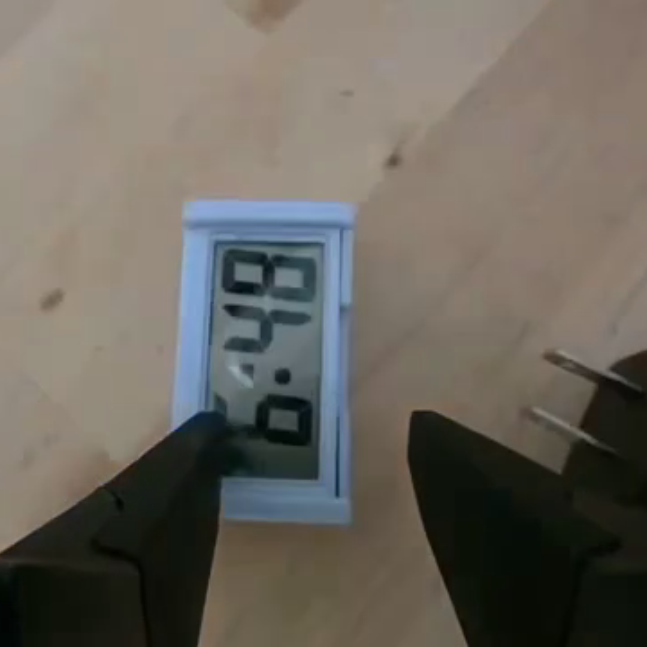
[INFO] end effector move to the small white-and-blue digital display near (x=266, y=362) (L/R, U/D, F/B): 0.8 centimeters to the left / 1.0 centimeters up / 1.0 centimeters forward
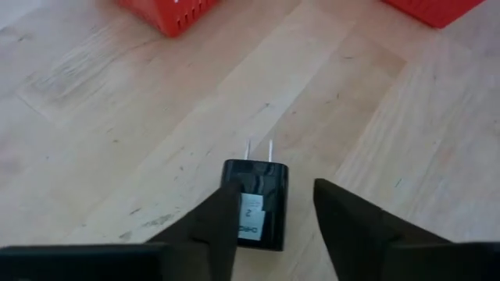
[INFO] end effector move to the black plug near (x=254, y=204) (L/R, U/D, F/B): 0.9 centimeters to the left / 0.3 centimeters down / 0.9 centimeters back
